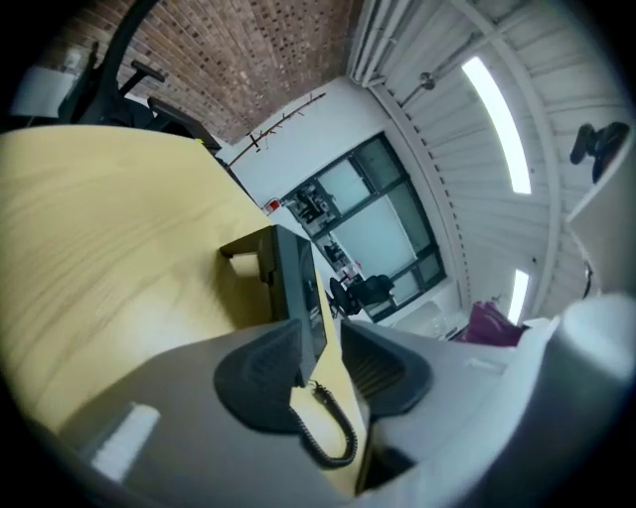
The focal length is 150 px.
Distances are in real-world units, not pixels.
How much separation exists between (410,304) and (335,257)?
221.9 centimetres

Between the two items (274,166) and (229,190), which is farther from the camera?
(274,166)

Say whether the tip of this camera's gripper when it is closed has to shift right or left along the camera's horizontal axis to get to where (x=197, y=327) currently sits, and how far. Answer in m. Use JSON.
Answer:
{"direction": "left", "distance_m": 0.126}

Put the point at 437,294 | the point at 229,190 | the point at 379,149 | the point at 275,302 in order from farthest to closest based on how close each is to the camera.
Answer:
the point at 437,294, the point at 379,149, the point at 229,190, the point at 275,302

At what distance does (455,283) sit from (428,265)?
2.826ft

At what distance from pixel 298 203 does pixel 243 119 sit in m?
1.514

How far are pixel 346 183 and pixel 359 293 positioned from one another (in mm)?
1844

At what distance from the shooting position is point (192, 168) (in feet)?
0.737

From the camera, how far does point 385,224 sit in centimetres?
265.1

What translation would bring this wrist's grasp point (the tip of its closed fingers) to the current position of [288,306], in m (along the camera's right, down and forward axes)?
(-0.040, 0.006, 0.039)

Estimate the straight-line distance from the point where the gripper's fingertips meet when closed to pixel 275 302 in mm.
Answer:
66

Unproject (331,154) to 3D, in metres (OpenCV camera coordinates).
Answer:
(0.188, -1.461, 2.053)

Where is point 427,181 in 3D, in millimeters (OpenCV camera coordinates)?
(1792, -1138, 2026)

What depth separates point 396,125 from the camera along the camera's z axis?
1799 millimetres

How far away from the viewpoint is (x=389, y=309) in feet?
11.085

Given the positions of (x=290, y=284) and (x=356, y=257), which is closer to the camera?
(x=290, y=284)

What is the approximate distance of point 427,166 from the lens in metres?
1.950

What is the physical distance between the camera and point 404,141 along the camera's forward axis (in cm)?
189.0

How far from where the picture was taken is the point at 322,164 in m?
2.095

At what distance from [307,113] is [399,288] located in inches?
148.91

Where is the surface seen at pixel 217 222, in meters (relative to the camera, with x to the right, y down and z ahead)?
(-0.178, -0.048, 0.231)

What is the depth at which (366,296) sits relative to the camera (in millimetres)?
2132

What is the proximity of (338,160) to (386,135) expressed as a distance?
39.90 inches

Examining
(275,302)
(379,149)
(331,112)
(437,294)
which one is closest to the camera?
(275,302)

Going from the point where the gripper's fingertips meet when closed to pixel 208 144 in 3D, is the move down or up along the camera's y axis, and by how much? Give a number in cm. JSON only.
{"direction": "up", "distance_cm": 82.9}

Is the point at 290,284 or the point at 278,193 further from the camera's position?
the point at 278,193

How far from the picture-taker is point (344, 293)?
2157 millimetres
